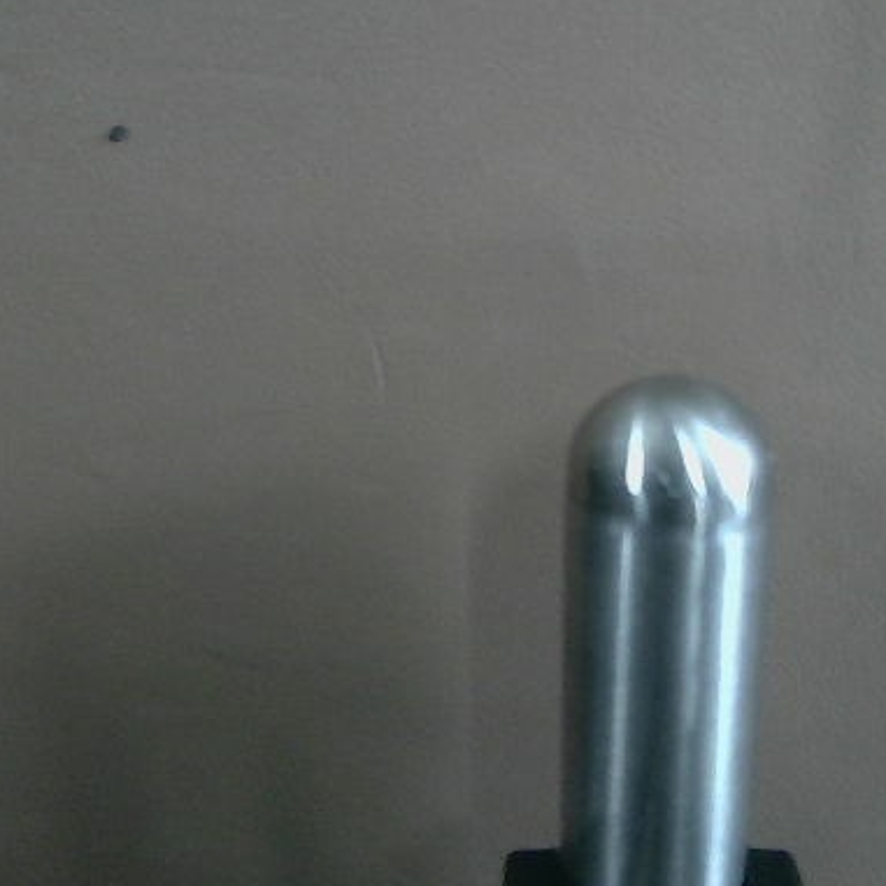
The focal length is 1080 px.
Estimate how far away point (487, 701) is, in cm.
17.2
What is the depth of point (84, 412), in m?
0.17
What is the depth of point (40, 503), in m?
0.17
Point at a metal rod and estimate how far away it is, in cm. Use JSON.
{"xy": [663, 549], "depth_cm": 15.3}
